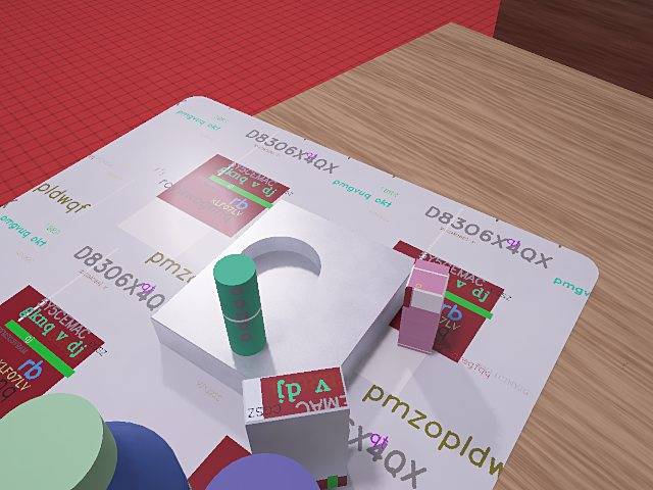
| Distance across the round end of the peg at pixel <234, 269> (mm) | 19 |
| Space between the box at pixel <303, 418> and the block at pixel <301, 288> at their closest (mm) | 8 |
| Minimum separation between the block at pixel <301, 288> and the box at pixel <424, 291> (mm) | 6 |
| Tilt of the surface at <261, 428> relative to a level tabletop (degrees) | 90 |
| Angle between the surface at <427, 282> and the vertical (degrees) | 90 |
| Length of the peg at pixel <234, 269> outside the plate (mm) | 56 |
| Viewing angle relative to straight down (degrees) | 45 |
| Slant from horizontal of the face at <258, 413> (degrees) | 1 |
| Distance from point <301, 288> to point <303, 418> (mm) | 130 |
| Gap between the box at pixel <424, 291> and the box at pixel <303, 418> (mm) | 68 |
